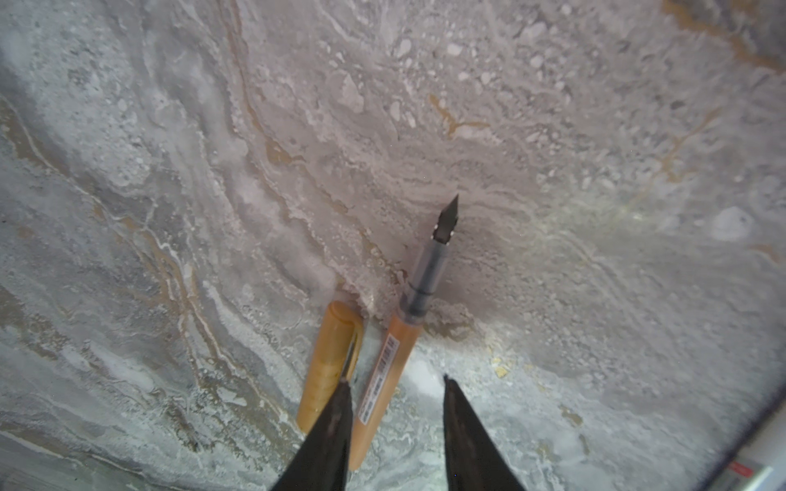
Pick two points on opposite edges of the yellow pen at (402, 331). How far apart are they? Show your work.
True size ≈ 1.1 cm
Edge pixels: (388, 326), (417, 337)
Size in the image = √((417 − 388)² + (337 − 326)²) = 31 px
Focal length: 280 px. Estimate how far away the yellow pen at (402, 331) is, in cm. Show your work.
Depth = focal length × true size / size in the image = 280 × 1.1 / 31 = 9.9 cm
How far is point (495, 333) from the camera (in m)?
0.107
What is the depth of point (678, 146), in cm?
8.2
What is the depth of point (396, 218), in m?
0.101
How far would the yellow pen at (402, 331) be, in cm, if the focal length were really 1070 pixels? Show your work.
Depth = focal length × true size / size in the image = 1070 × 1.1 / 31 = 38.0 cm
